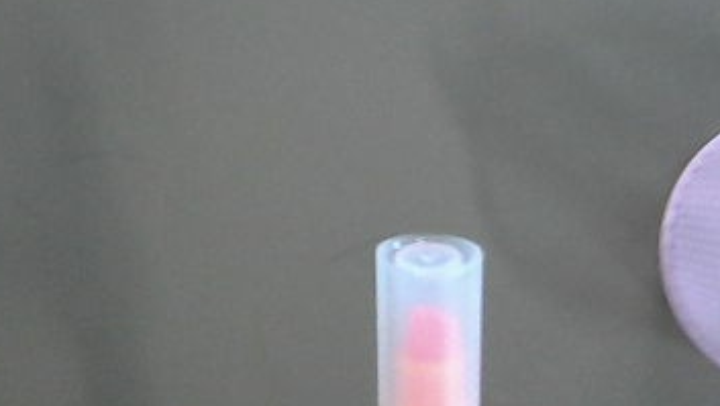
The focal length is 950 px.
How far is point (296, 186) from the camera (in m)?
0.300
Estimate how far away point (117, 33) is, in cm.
30.1
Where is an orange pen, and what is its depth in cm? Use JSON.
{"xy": [429, 274], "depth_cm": 14.2}
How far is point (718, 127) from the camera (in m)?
0.310
